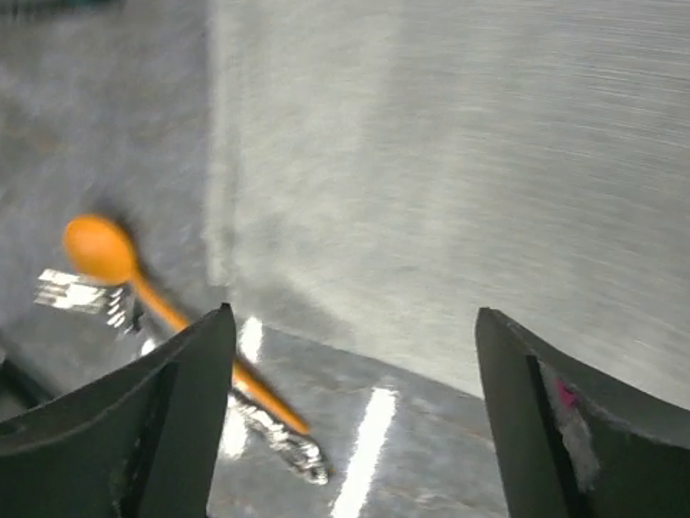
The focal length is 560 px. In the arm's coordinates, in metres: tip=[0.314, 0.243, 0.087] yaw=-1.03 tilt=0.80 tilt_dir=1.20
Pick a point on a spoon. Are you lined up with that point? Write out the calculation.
Spoon: at (99, 246)
Spot straight below the gripper: (459, 256)
Offset right in the image ≈ -0.211 m
Offset up in the image ≈ -0.023 m
Image right, in the arm's axes = (cos(yaw), sin(yaw)) = (cos(-1.03), sin(-1.03)) = (0.515, -0.857)
Image up, in the arm's axes = (-sin(yaw), cos(yaw)) = (0.857, 0.515)
Move = offset right · image right + offset up · image up = -0.211 · (0.515, -0.857) + (-0.023) · (0.857, 0.515) = (-0.128, 0.169) m
New position = tip + move = (0.314, 0.243) + (-0.128, 0.169) = (0.186, 0.412) m
Length of the move = √((-0.128)² + 0.169²) = 0.212 m
Lined up (within 0.02 m)? 0.212 ≥ 0.02, so no
